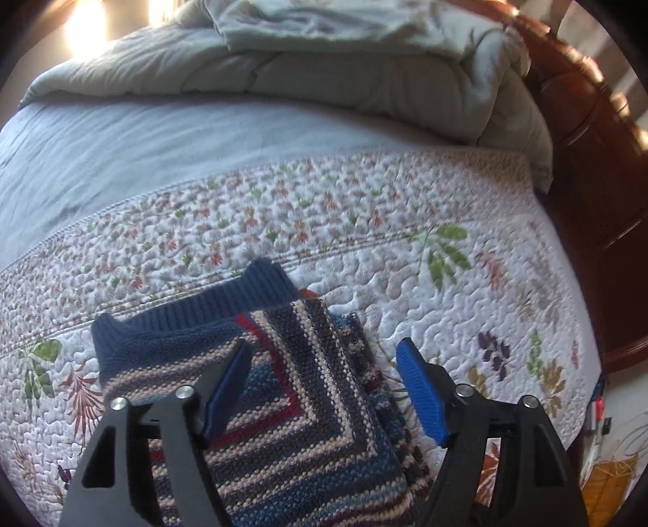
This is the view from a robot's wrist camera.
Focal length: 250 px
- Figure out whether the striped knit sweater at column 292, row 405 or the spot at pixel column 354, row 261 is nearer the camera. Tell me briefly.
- The nearer one is the striped knit sweater at column 292, row 405.
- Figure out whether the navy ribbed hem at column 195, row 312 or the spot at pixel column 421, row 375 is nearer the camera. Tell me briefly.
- The nearer one is the spot at pixel column 421, row 375.
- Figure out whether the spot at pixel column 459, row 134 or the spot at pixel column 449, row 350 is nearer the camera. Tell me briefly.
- The nearer one is the spot at pixel column 449, row 350.
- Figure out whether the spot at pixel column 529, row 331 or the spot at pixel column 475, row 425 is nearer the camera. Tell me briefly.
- The nearer one is the spot at pixel column 475, row 425.
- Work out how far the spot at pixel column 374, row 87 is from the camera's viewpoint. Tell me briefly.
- The depth is 35.5 cm.
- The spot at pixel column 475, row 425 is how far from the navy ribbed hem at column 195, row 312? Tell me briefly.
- Somewhere around 23.4 cm.
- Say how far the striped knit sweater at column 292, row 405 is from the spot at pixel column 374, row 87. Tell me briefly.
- Approximately 49.9 cm.
